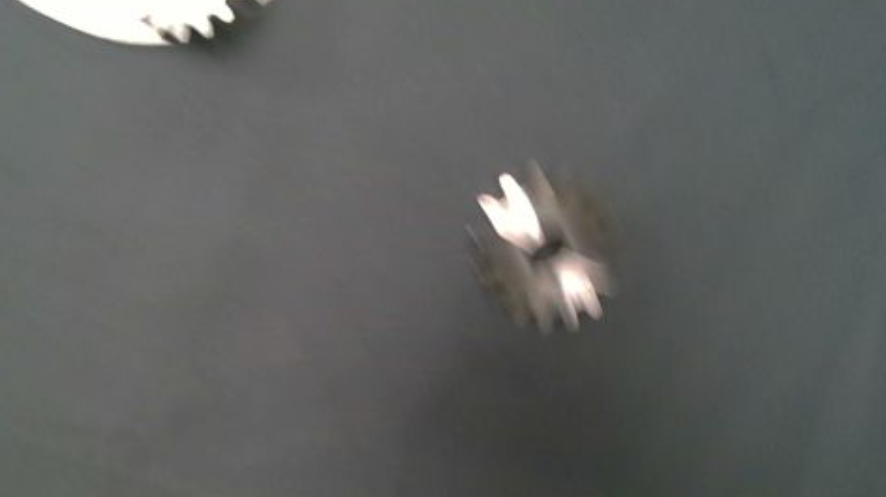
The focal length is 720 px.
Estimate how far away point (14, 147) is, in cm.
26.0
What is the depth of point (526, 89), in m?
0.256
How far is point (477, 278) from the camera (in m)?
0.277
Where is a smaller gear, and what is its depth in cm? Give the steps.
Pixel: (541, 259)
Edge pixels: (525, 182), (556, 325)
Size in pixels = sqrt((556 - 525)^2 + (325 - 182)^2) = 146 px
True size: about 5.7 cm
Depth = focal length * true size / size in pixels = 720 * 5.7 / 146 = 28.1 cm
